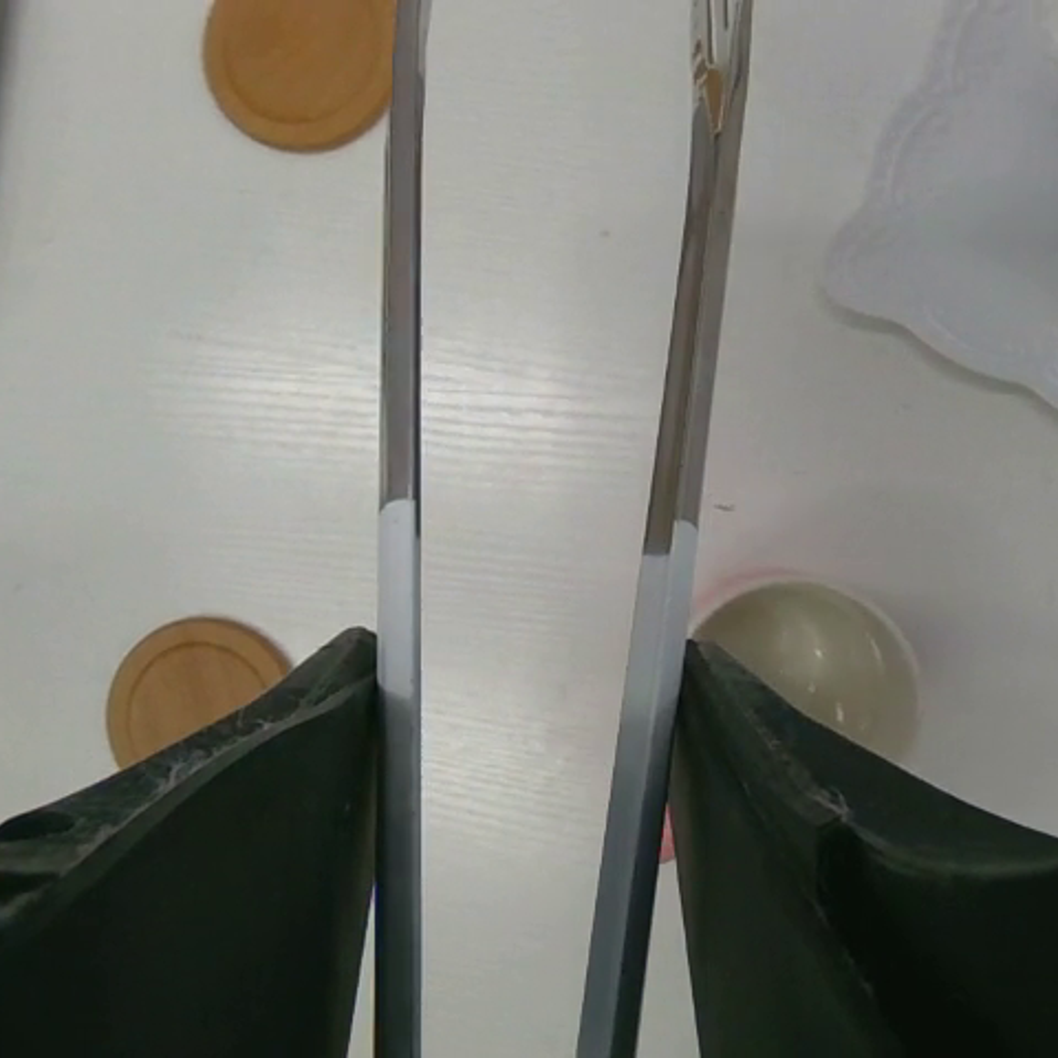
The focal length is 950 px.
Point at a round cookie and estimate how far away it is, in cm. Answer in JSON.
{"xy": [294, 54], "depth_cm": 41.0}
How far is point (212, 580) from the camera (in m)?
0.42
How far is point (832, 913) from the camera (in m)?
0.07
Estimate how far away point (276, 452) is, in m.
0.42
